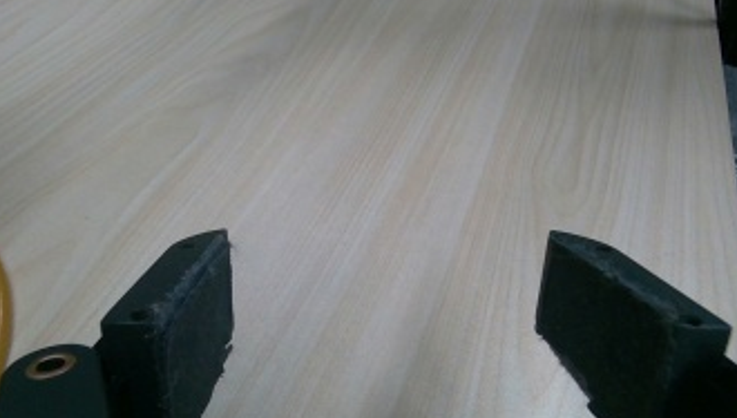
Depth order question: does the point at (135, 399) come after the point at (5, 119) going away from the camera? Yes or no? no
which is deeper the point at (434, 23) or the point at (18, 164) the point at (434, 23)
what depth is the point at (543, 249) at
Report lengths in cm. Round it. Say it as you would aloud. nineteen centimetres
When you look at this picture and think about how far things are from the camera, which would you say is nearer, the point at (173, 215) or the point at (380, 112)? the point at (173, 215)
